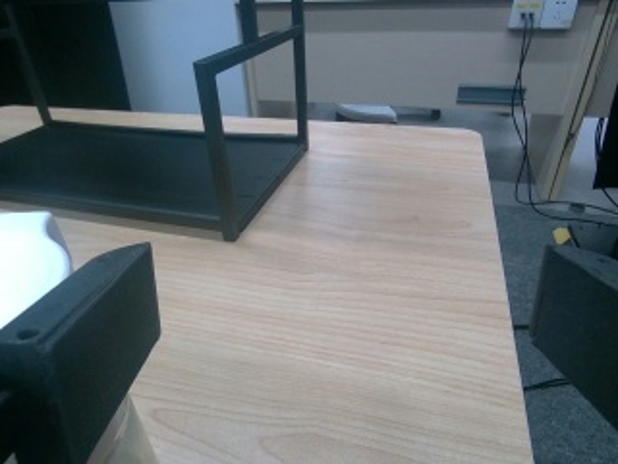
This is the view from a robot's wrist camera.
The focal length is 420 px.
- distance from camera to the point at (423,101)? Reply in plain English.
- The camera is 1.58 m from the point at (423,101).
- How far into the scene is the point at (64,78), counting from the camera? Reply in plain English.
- 1.29 m.
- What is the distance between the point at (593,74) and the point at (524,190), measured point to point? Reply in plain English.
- approx 0.49 m
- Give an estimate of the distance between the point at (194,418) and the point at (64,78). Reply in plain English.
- Somewhere around 1.40 m.
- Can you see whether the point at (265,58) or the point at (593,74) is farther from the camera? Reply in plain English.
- The point at (265,58) is the farther one.
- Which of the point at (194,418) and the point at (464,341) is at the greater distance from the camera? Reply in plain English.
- The point at (464,341), by depth.
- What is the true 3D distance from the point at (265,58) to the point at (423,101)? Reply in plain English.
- Just about 0.66 m.
